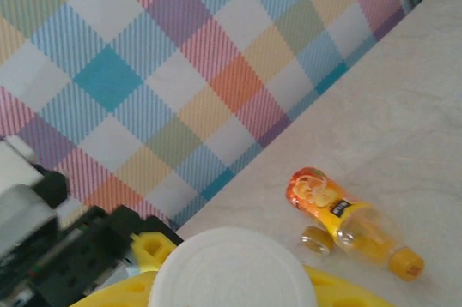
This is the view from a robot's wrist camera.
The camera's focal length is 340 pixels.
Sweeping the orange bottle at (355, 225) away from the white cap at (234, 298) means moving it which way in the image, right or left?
right

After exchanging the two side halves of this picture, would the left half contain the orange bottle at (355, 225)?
yes

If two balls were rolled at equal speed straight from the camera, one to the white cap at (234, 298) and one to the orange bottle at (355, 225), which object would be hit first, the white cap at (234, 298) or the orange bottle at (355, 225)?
the white cap

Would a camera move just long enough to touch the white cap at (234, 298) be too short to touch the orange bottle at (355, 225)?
yes

